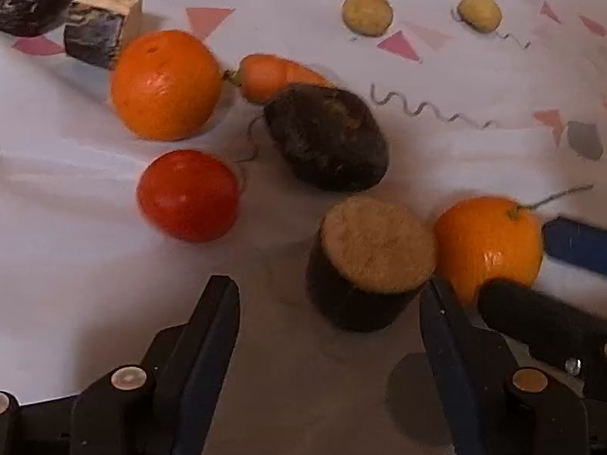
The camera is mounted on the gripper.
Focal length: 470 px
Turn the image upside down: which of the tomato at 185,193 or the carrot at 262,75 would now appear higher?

the tomato

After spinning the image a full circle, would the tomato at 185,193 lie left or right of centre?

left

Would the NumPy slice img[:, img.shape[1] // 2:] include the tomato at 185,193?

no

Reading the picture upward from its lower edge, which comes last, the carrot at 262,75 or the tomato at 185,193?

the carrot

